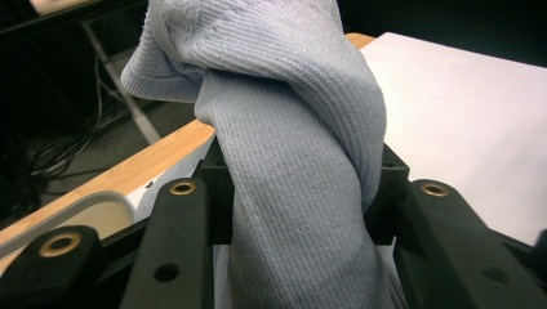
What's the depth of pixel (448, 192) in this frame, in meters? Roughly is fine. 0.08 m
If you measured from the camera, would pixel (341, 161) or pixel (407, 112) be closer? Pixel (341, 161)
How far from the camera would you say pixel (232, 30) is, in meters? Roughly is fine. 0.08 m
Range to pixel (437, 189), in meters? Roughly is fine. 0.08 m
